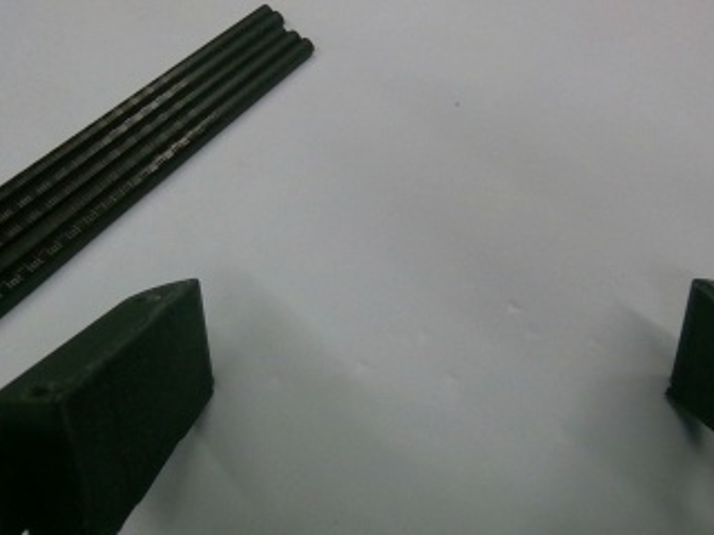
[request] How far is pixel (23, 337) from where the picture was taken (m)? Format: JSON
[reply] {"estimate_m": 0.107}
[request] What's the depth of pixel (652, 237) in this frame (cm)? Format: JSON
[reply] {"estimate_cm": 10.5}
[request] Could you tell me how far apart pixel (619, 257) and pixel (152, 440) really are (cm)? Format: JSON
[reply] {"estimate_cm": 9.7}
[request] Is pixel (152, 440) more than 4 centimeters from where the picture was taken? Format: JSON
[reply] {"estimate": true}
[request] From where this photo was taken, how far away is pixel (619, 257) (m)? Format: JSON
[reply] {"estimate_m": 0.103}
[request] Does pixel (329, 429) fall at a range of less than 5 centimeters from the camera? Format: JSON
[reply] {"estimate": false}
